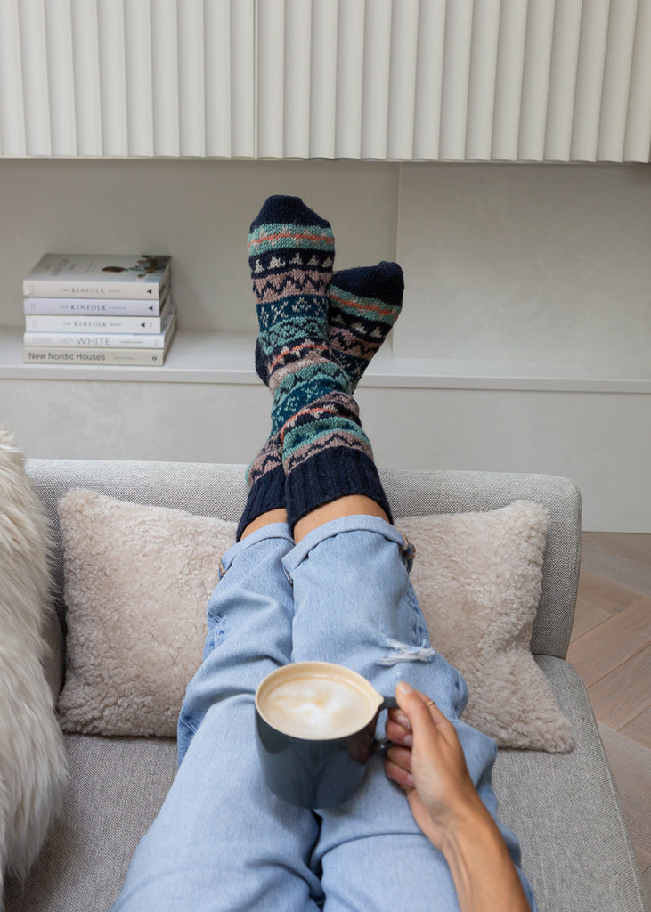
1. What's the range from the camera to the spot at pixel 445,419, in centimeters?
193.3 cm
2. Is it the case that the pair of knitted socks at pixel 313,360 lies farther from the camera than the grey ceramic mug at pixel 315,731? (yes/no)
yes
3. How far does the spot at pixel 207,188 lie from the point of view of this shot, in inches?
78.7 in
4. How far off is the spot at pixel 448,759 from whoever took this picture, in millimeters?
986 mm
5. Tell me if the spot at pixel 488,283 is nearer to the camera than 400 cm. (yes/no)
yes
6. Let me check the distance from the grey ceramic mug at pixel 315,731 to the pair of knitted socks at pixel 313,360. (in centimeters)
52.2 cm
